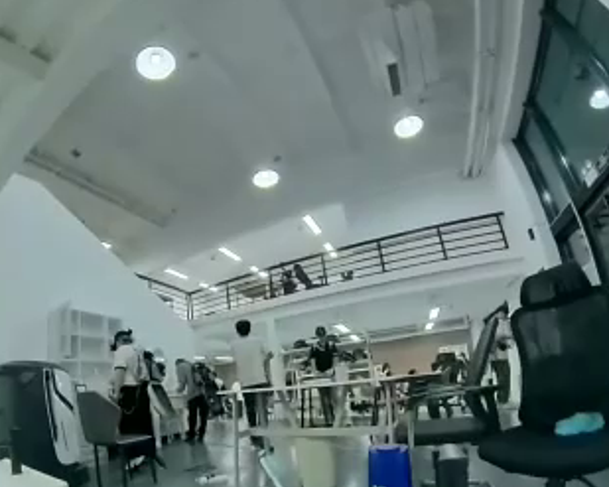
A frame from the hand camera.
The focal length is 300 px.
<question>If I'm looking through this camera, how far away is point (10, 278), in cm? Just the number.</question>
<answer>202</answer>
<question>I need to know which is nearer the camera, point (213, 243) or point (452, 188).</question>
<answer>point (452, 188)</answer>
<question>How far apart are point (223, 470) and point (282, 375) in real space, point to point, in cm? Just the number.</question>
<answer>368</answer>
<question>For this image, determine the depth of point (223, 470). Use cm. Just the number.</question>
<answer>194</answer>
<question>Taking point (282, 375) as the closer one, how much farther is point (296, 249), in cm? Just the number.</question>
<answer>248</answer>
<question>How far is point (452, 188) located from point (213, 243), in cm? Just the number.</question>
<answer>549</answer>
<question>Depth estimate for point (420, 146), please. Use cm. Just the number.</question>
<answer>618</answer>
